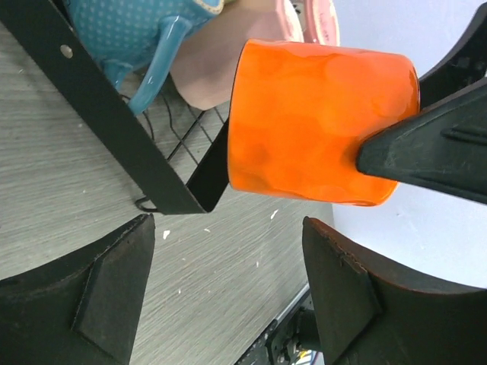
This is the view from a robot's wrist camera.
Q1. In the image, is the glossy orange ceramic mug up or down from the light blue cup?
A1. Down.

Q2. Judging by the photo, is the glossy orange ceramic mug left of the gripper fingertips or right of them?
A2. Right.

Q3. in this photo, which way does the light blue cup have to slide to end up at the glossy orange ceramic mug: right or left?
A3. Right.

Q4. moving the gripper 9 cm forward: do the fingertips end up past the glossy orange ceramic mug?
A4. Yes.

